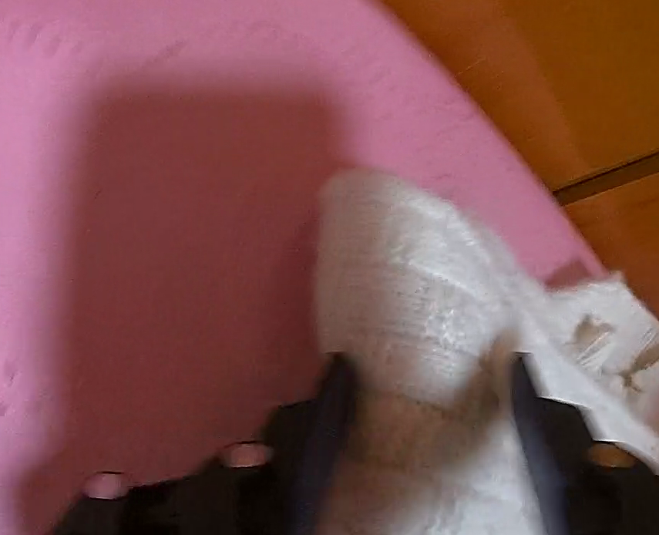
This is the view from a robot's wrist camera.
Say how far the surface at <277, 40> is from the surface at <547, 58>. Answer in cm. Return JSON.

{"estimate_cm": 17.5}

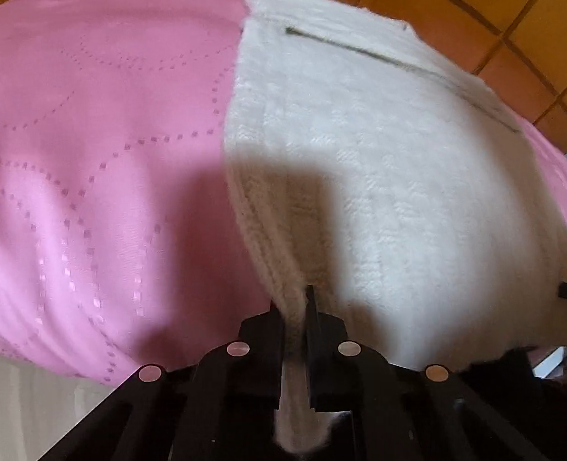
Say how far the surface at <318, 448> is from the surface at <293, 132>. Answer in cm. Return JSON.

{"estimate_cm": 16.2}

